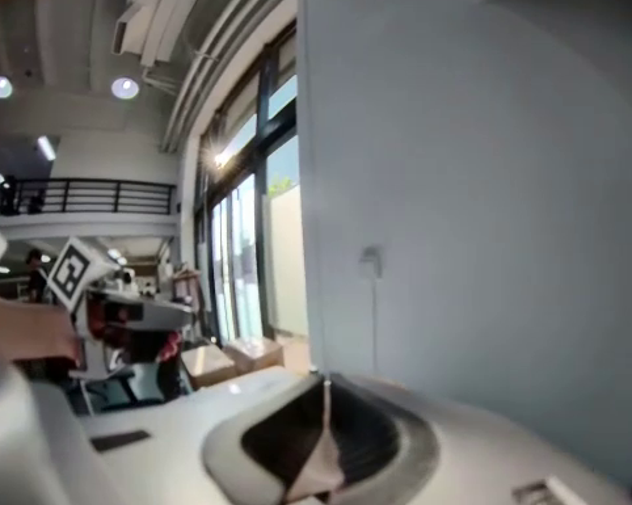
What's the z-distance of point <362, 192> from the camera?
Somewhere near 82.6 cm.

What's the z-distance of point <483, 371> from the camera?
Somewhere near 45.0 cm.

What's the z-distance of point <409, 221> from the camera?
Somewhere near 67.7 cm.

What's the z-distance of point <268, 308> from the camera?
Somewhere near 183.6 cm.

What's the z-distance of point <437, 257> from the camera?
Somewhere near 60.2 cm.

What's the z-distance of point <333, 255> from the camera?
Somewhere near 93.8 cm.

